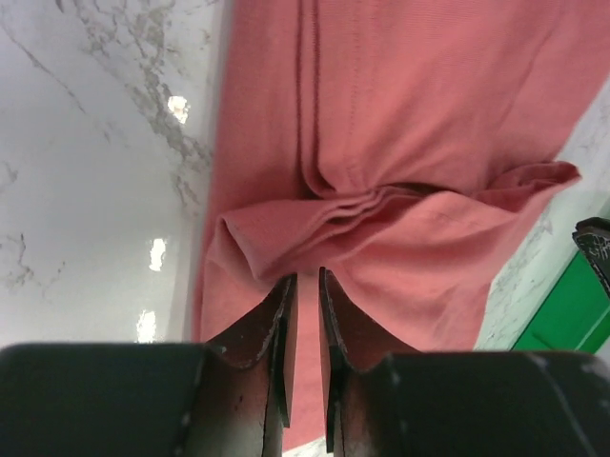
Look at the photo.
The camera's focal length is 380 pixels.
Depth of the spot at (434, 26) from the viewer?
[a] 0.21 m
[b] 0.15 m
[b]
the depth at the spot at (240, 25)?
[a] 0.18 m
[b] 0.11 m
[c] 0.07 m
[b]
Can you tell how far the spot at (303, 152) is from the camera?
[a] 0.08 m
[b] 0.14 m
[b]
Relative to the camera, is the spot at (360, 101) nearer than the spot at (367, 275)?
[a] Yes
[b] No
[a]
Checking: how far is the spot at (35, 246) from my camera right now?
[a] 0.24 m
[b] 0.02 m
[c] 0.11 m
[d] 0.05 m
[c]
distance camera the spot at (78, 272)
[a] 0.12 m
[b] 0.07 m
[a]
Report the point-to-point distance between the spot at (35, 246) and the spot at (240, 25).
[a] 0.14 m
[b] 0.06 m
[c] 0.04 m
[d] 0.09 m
[d]
